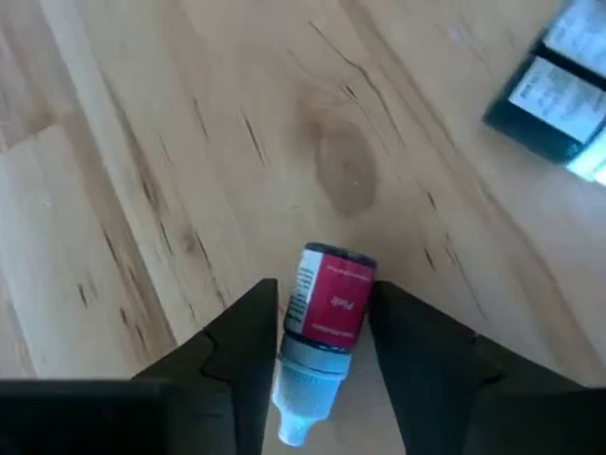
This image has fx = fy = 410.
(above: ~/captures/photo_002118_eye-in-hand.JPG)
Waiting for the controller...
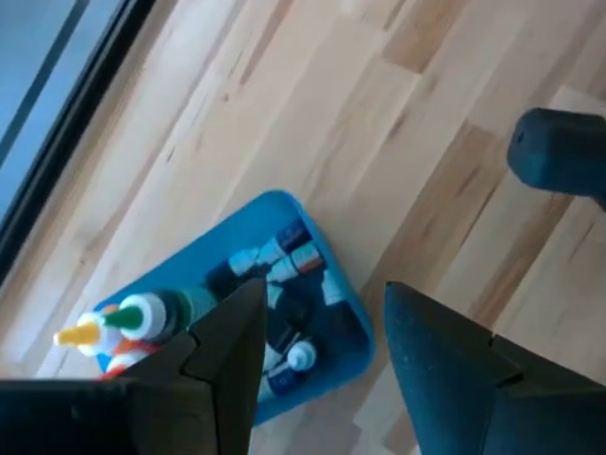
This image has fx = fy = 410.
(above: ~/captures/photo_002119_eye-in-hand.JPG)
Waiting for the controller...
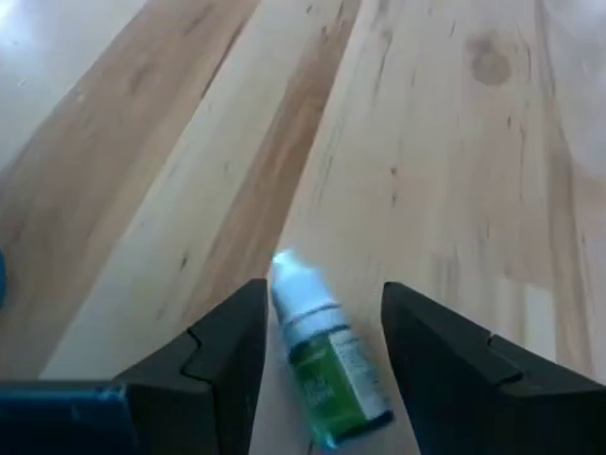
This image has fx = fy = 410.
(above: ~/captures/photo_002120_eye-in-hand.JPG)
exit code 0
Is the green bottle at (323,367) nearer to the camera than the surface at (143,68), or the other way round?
green bottle at (323,367)
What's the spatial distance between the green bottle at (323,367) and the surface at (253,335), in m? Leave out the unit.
0.024
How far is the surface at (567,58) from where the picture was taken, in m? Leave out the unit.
0.214
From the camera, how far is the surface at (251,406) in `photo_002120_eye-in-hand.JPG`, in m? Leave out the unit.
0.083
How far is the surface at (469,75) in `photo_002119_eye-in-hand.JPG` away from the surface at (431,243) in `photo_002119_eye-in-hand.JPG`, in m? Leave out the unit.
0.129
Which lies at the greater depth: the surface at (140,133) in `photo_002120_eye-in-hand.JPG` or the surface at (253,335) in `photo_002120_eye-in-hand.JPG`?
surface at (140,133) in `photo_002120_eye-in-hand.JPG`
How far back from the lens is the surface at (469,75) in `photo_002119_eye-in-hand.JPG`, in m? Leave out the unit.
0.306
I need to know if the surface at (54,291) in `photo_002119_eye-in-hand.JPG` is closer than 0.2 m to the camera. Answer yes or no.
no
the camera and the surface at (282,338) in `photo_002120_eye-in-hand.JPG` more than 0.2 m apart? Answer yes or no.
no
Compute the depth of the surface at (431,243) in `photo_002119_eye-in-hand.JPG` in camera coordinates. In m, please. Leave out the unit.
0.298
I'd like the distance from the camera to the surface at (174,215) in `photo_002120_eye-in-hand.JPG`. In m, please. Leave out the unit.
0.128
